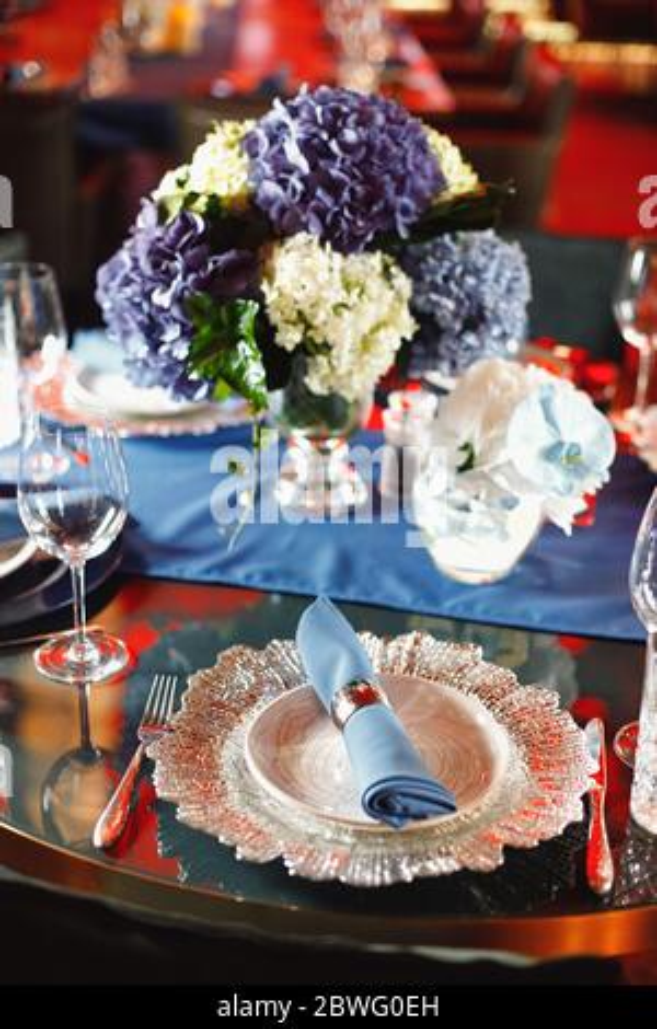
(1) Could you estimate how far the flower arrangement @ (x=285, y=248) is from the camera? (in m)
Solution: About 1.76 m
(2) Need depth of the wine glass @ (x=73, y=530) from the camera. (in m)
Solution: About 1.63 m
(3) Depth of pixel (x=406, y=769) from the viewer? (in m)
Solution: About 1.39 m
